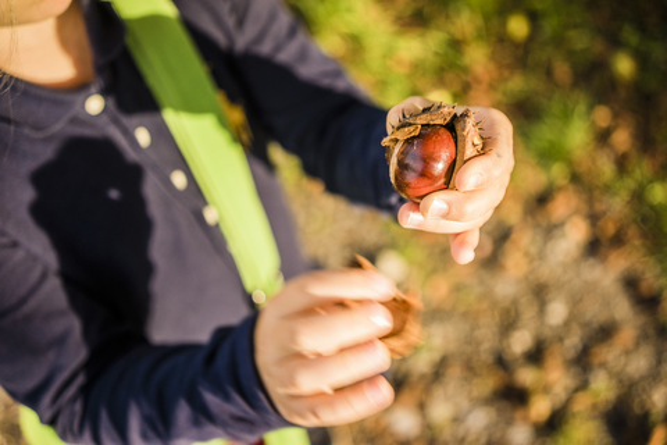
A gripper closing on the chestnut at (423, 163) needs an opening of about 1.1 inches.
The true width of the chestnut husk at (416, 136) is 1.7 inches.
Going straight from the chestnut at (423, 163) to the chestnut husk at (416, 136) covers 0.5 inches.
